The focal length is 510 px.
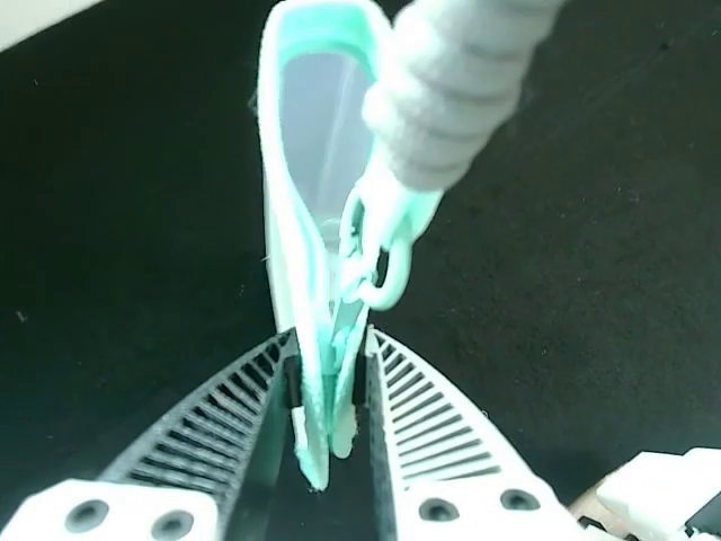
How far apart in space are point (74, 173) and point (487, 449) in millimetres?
281

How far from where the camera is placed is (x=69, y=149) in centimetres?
29.1

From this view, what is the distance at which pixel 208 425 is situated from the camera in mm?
95

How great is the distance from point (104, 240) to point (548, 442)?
0.908 ft

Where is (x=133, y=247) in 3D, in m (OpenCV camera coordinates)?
(-0.121, -0.009, 0.290)

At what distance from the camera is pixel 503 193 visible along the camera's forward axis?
0.30 m

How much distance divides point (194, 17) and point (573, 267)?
26.8cm

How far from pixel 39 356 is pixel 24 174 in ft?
0.34

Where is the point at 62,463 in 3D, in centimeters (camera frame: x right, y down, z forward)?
(-15.7, 10.9, 28.1)

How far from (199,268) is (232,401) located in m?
0.20

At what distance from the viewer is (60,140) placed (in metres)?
0.29

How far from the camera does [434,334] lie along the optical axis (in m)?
0.29

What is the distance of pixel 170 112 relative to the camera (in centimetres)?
29.6

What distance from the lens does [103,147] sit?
0.958 ft

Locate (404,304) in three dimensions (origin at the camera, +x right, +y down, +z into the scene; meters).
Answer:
(0.033, 0.024, 0.298)

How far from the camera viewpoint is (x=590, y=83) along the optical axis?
315 millimetres

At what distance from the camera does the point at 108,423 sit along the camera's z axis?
283 millimetres

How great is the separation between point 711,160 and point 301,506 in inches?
12.60
